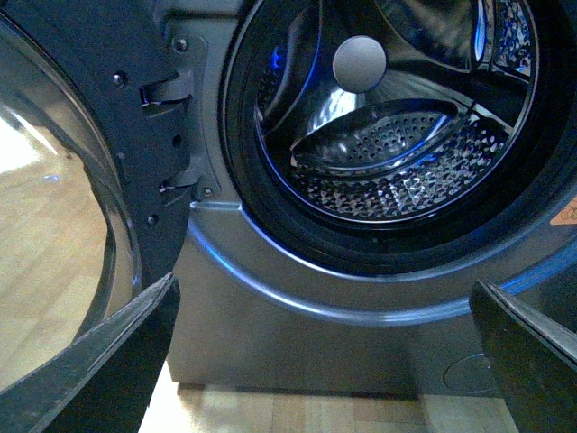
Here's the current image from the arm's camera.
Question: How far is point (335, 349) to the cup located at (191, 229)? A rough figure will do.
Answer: not in the image

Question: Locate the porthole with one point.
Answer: (397, 134)

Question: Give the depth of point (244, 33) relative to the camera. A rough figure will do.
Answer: 315 mm

